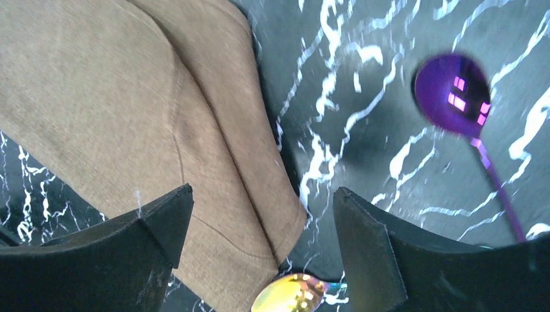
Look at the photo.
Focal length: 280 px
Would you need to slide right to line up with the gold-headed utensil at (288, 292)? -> Yep
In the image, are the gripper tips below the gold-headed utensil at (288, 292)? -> Nope
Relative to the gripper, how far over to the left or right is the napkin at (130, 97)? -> 0.130 meters to the left
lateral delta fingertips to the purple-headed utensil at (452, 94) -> 0.122 meters to the right
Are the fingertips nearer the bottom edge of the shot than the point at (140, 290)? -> Nope
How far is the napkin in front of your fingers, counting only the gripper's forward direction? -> 0.136 meters
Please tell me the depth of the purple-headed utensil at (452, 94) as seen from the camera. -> 0.178 meters
